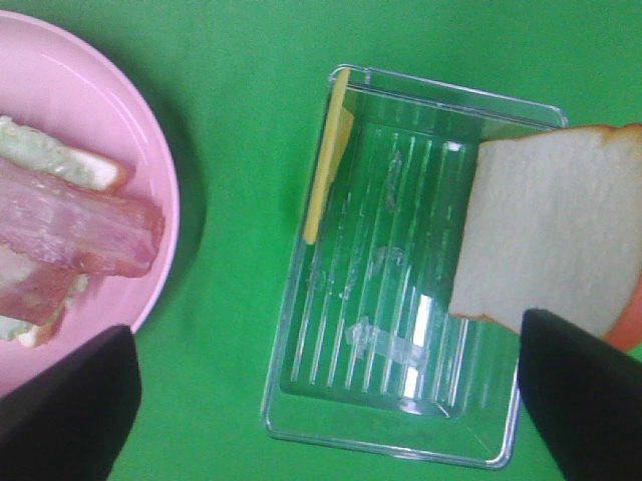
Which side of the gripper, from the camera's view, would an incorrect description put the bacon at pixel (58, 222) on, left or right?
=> right
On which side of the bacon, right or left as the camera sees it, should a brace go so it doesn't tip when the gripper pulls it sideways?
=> right
